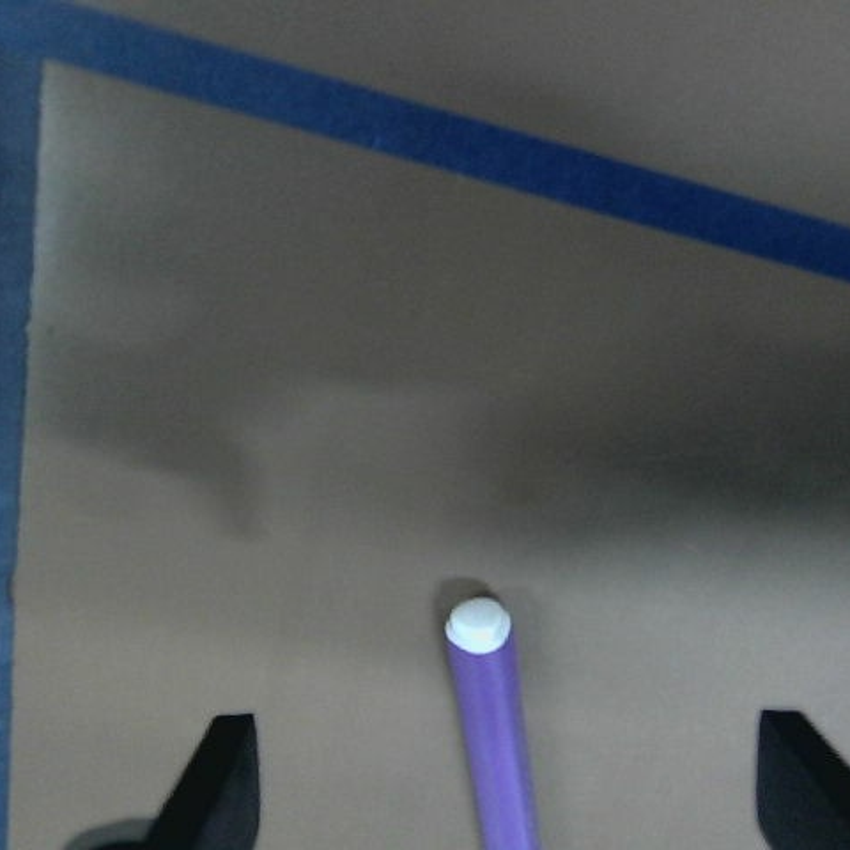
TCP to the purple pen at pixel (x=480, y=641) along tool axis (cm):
2.8
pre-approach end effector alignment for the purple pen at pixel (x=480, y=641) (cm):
left by 0.5, up by 0.6
